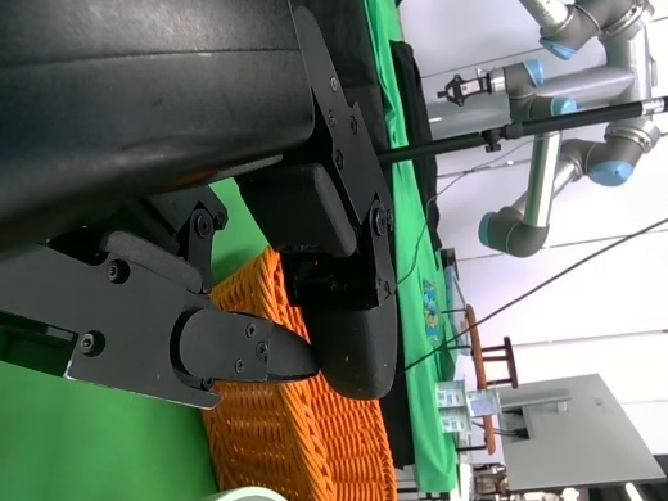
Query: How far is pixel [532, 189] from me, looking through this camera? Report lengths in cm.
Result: 139.6
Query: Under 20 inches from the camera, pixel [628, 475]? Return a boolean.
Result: False
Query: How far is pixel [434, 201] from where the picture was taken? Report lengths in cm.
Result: 128.5
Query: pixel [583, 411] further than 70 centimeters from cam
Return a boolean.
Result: True
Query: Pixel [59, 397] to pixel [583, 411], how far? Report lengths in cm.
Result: 150.2
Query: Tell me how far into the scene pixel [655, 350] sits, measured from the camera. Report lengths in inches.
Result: 74.1
